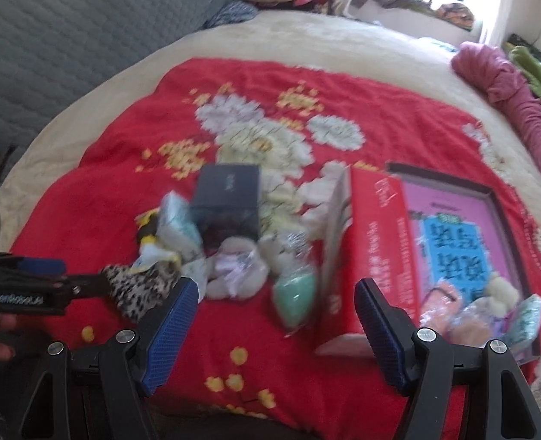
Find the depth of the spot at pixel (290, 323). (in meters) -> The depth is 0.240 m.
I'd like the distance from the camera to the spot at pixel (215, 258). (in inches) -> Around 10.8 in.
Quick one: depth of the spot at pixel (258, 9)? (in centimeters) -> About 137.6 cm.
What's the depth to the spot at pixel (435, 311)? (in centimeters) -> About 23.3 cm.
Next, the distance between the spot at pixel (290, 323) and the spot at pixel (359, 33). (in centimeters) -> Roughly 141.6 cm.
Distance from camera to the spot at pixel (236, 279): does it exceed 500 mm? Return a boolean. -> False
